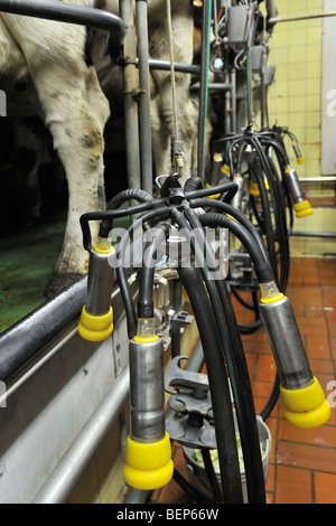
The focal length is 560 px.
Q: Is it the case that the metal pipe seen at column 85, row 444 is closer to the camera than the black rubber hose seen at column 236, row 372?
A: No
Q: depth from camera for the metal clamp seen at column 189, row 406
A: 777 mm
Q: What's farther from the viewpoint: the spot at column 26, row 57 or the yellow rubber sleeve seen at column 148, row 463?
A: The spot at column 26, row 57
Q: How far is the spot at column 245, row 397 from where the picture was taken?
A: 584 mm
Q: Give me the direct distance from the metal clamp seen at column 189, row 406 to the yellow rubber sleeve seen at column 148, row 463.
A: 273 mm
